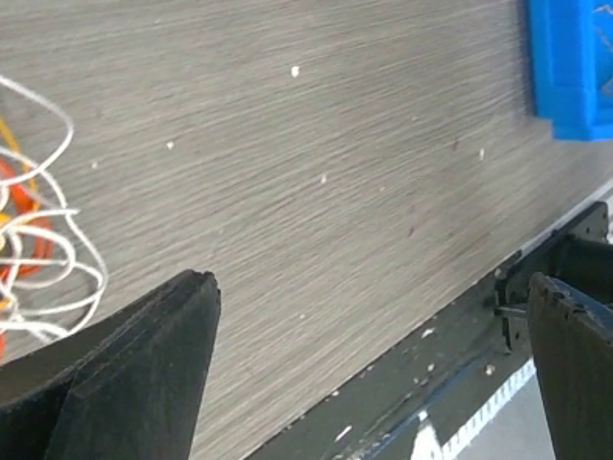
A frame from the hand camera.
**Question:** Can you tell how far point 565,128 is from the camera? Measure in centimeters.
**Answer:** 45.3 centimeters

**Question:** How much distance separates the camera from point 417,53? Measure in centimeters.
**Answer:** 38.0 centimeters

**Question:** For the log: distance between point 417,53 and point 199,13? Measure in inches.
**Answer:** 6.1 inches

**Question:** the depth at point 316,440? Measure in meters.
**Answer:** 0.372 meters

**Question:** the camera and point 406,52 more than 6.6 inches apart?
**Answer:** yes

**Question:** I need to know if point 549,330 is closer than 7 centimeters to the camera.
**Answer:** no

